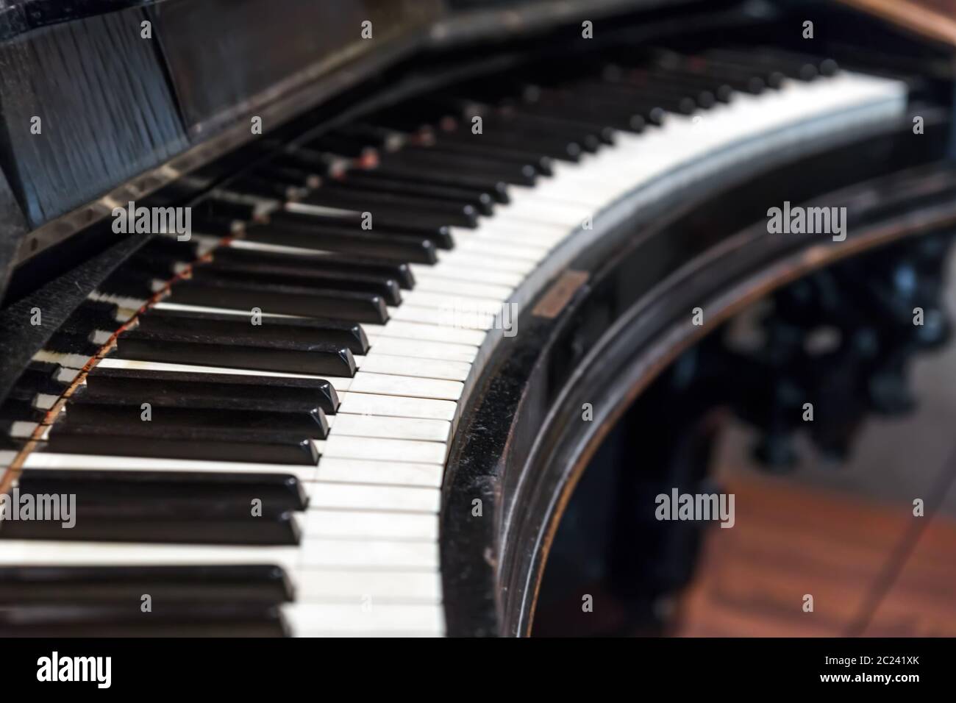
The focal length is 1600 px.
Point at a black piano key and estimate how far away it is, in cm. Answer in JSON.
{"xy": [170, 489], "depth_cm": 50.1}
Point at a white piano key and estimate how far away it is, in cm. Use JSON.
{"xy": [161, 464], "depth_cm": 52.0}
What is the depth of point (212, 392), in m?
0.55
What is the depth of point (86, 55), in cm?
56.8
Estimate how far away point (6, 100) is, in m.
0.53
